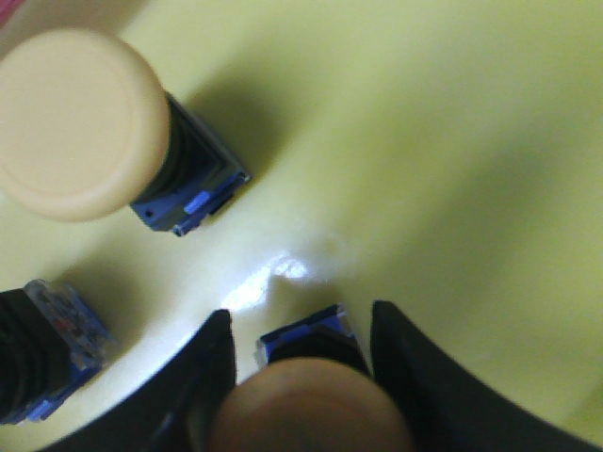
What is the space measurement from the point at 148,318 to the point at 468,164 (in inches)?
5.11

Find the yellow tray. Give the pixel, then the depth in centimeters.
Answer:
(425, 160), 16.7 centimeters

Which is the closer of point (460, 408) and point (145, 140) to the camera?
point (460, 408)

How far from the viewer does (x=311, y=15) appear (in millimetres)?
174

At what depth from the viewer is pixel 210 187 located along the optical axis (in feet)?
0.46

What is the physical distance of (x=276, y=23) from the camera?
17.5 centimetres

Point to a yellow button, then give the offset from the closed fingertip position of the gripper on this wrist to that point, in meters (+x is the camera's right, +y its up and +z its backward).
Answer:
[312,401], offset (0.001, 0.000, 0.038)

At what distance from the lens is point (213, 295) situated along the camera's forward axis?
17.1 centimetres

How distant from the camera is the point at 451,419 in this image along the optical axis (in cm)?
6.7

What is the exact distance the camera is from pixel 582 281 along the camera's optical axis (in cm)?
15.8

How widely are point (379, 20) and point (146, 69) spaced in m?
0.10

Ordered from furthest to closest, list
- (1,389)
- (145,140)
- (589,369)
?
(589,369)
(1,389)
(145,140)

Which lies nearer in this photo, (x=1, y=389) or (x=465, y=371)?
(x=465, y=371)

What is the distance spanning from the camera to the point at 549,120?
16.3cm

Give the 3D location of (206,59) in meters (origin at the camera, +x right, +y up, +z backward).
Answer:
(-0.037, 0.060, -0.177)

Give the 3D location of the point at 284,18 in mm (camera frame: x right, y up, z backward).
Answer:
(-8, 74, -175)

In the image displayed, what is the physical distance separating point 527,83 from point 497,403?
12.9 cm

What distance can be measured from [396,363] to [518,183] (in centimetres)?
9.9

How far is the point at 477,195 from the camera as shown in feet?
0.54
